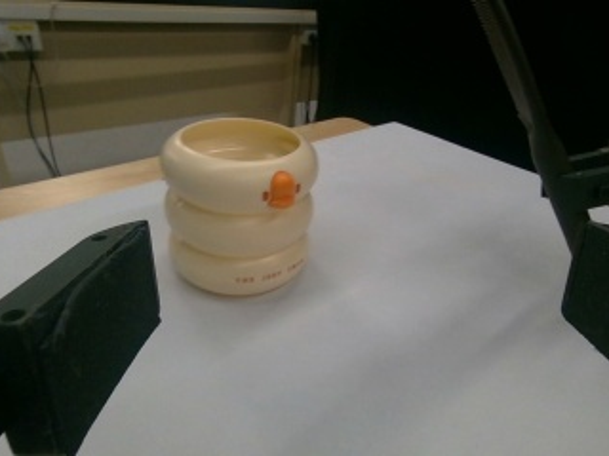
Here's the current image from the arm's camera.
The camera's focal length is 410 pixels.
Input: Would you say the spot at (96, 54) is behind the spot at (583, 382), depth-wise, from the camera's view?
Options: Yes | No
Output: Yes
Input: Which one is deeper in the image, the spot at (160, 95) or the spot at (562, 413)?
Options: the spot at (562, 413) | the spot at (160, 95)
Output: the spot at (160, 95)
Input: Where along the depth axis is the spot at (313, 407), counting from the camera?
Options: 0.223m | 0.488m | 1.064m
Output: 0.223m
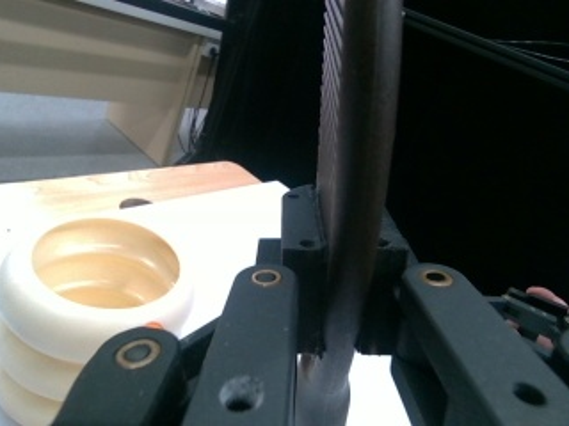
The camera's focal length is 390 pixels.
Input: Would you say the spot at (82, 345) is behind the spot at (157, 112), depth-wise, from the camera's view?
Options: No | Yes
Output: No
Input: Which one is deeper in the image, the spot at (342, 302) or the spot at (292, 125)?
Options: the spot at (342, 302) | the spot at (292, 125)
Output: the spot at (292, 125)
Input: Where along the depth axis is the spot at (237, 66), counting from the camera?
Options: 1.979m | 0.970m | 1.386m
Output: 1.386m
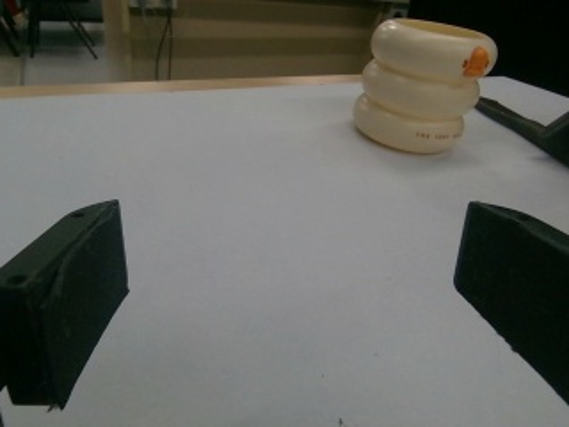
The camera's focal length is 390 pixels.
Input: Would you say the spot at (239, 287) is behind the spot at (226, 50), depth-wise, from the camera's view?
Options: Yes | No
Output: No
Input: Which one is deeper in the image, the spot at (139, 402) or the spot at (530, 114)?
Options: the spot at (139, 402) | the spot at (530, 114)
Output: the spot at (530, 114)
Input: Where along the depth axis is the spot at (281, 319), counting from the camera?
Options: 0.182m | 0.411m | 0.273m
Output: 0.182m
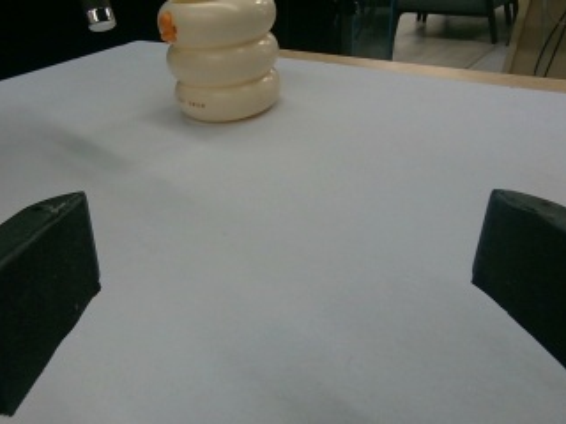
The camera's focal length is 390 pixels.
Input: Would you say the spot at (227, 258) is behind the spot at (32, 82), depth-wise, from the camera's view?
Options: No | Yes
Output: No
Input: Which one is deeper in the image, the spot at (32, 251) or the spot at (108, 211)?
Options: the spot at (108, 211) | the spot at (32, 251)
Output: the spot at (108, 211)
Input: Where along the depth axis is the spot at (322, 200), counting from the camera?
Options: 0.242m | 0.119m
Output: 0.242m
